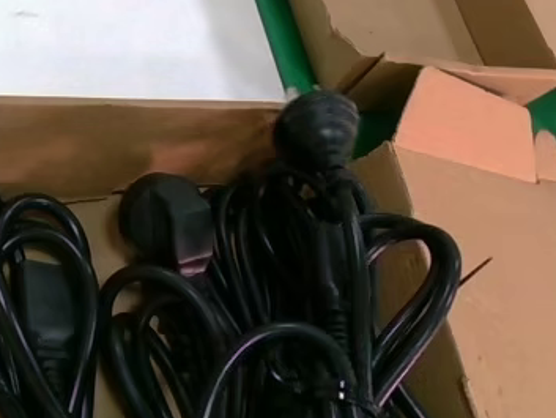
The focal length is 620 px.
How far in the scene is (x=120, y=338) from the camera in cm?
23.5

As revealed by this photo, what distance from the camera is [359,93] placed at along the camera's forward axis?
0.36m

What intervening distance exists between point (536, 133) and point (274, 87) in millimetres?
232

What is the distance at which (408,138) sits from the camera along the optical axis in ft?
1.07

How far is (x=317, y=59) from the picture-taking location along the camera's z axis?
14.16 inches

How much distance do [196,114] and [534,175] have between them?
0.905ft

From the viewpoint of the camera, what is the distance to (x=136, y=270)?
233 millimetres

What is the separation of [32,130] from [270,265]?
11.5cm

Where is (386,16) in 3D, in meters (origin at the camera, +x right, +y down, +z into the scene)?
(0.076, -0.135, 0.438)

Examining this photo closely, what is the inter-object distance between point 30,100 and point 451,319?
203 millimetres

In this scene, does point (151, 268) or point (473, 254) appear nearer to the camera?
point (151, 268)

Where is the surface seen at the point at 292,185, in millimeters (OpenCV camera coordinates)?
(6, -10, 271)

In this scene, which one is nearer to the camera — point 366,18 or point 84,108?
point 84,108

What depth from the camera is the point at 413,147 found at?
1.080 feet

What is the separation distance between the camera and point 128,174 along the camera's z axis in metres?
0.27

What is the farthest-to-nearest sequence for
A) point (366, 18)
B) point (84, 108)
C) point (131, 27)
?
1. point (366, 18)
2. point (131, 27)
3. point (84, 108)

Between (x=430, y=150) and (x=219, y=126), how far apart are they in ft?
0.43

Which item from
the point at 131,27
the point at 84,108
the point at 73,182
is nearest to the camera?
the point at 84,108

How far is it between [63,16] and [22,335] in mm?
175

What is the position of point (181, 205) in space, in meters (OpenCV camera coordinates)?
(-0.037, -0.001, 0.237)

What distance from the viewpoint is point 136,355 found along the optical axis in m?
0.24

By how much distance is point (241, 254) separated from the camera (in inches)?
10.84

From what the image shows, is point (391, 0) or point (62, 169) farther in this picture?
point (391, 0)
